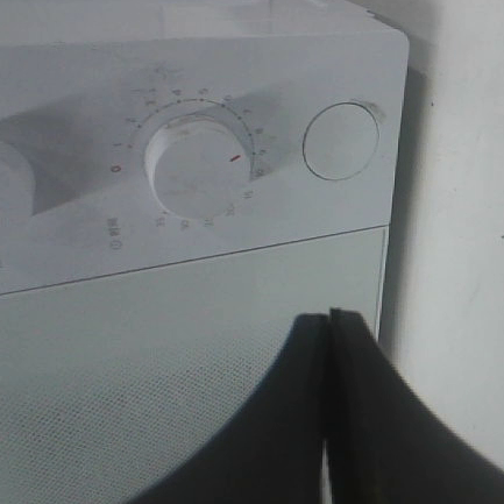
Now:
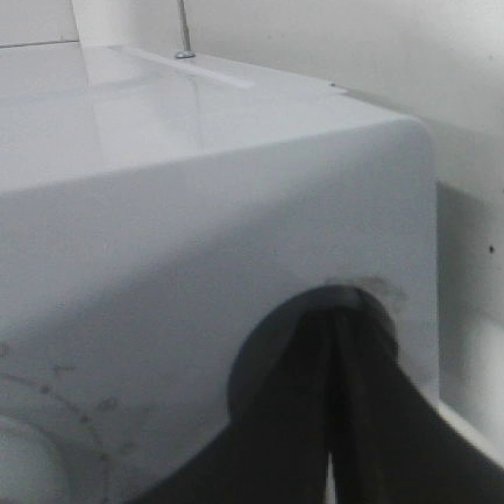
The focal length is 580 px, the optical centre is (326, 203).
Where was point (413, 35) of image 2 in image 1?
out of view
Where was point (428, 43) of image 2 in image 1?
out of view
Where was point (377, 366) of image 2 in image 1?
on the gripper
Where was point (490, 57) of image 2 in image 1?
[444, 7]
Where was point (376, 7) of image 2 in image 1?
out of view
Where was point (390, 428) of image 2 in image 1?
on the gripper
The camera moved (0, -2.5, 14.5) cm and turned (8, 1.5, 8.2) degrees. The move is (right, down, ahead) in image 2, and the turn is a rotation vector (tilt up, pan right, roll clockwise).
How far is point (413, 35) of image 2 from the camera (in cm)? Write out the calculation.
In image 1: out of view, so can't triangulate
Estimated depth ≈ 14.7 cm
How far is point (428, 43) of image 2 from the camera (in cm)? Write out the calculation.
In image 1: out of view, so can't triangulate
Estimated depth ≈ 14.3 cm
